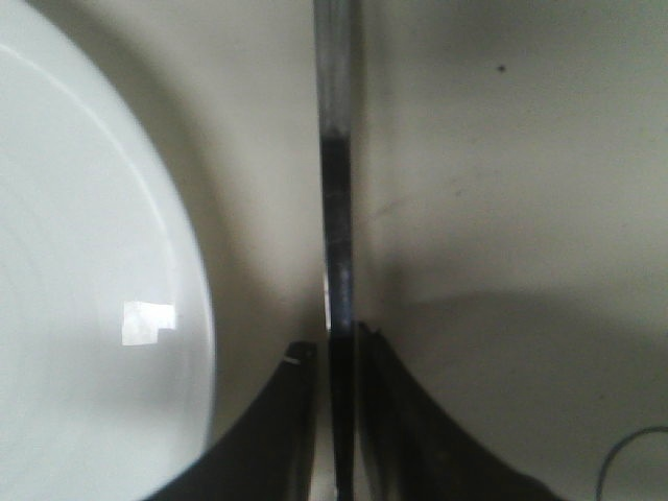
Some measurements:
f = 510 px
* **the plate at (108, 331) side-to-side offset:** Left by 2 inches.
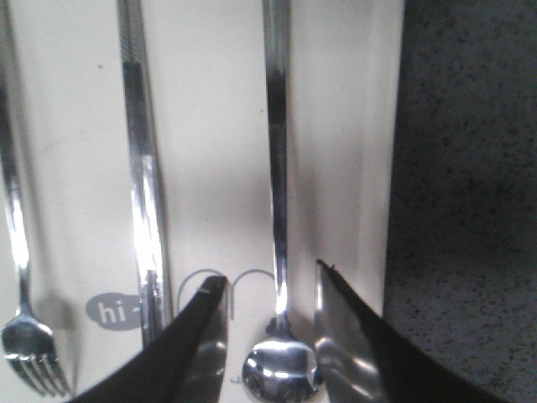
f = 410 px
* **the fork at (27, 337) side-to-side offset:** Left by 4 inches.
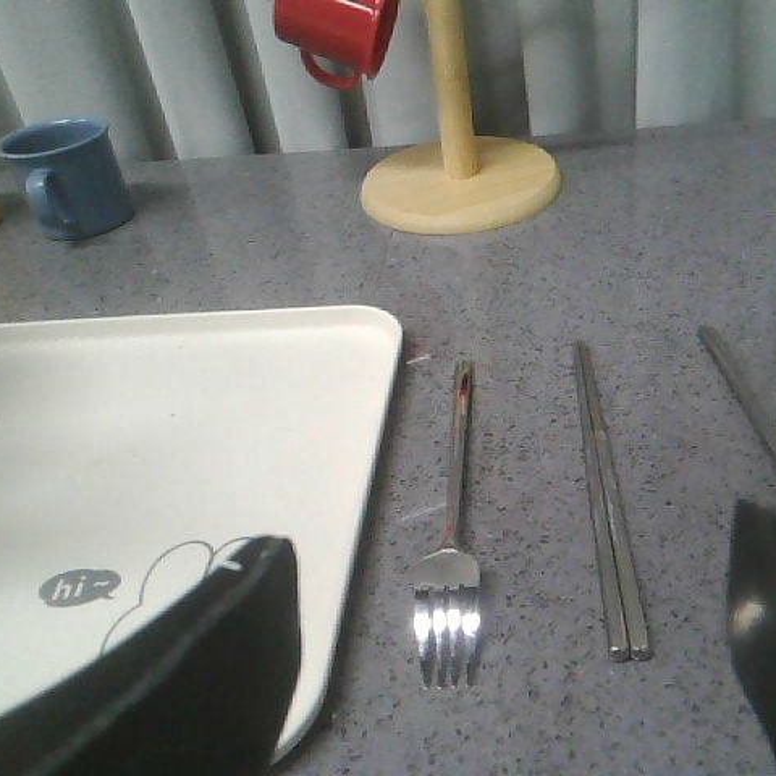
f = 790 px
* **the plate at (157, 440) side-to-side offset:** Left by 7 inches.
